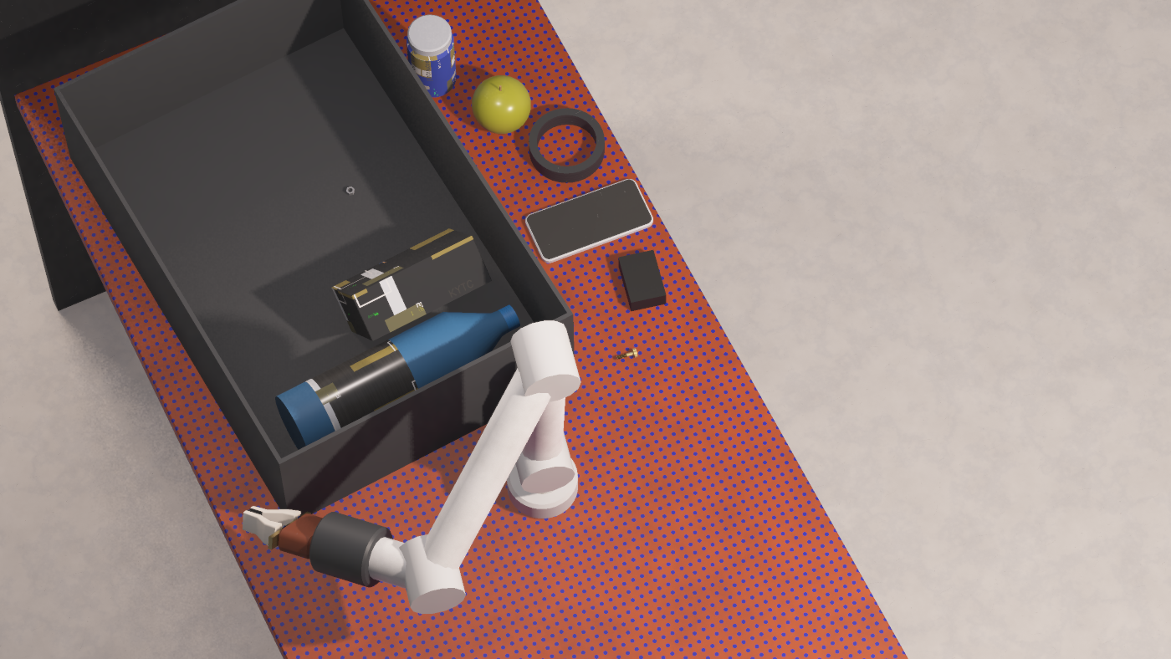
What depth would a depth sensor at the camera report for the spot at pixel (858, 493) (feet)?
The camera is 18.3 ft from the spot at pixel (858, 493).
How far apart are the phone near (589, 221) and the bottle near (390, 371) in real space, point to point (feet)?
Looks like 1.2 ft.
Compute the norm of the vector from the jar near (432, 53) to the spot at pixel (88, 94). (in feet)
That's roughly 1.4 ft.
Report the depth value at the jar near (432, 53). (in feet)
16.5 ft or so.
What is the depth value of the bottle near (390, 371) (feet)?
15.9 ft from the camera.
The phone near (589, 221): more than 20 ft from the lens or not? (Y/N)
N
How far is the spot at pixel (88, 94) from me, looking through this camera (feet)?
I'd estimate 16.3 ft.
